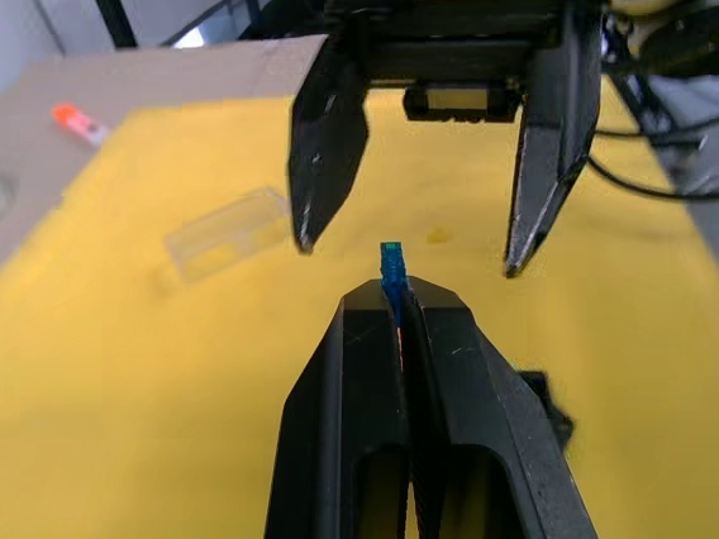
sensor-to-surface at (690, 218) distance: 33.5 centimetres
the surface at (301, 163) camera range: 13.4 centimetres
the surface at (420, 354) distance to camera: 7.3 centimetres
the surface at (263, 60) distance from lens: 64.6 centimetres
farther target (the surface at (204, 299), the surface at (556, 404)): The surface at (204, 299)
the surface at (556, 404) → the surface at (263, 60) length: 56.8 centimetres
